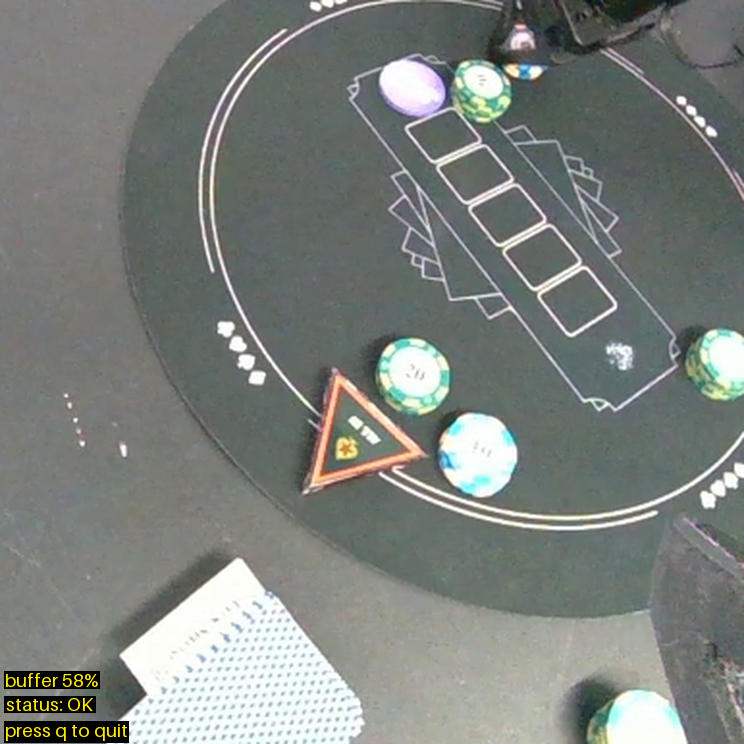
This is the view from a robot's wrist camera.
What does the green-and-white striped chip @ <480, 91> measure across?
~1.6 inches
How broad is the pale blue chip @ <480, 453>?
~1.7 inches
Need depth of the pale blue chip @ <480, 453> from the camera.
~15.8 inches
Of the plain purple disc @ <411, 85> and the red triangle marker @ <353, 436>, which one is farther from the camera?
the plain purple disc
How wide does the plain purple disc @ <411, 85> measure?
~1.9 inches
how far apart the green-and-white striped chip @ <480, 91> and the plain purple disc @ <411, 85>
~1.9 inches
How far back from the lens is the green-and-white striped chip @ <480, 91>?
~20.2 inches
